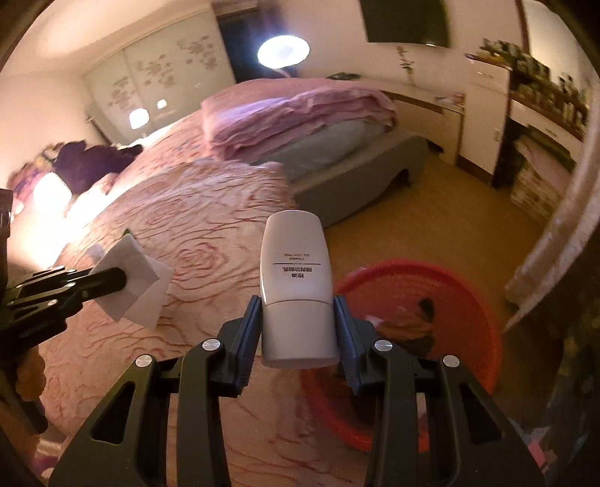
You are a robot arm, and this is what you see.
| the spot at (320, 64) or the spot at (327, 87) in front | the spot at (327, 87) |
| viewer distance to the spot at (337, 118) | 87.7 centimeters |
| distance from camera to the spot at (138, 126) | 178.9 centimeters |
